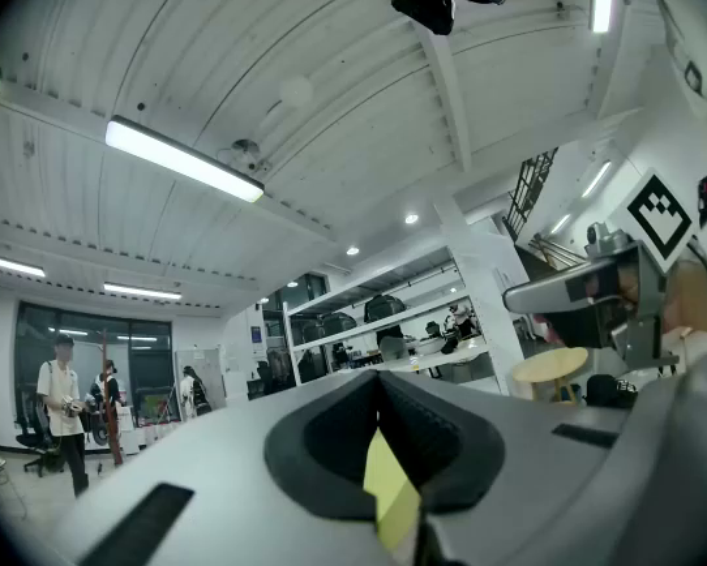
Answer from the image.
Measured from the camera, the closer of the point at 211,376 and the point at 343,219 is the point at 343,219.
In the real scene, the point at 468,243 and the point at 211,376 are separated by 16.5 feet, point to point.
Along the camera's viewing axis, the point at 268,158 is 4.8 feet out.
The distance separating the point at 343,219 and the point at 268,158 is roughly 4.2 feet.
The depth at the point at 240,299 is 13.4 feet.
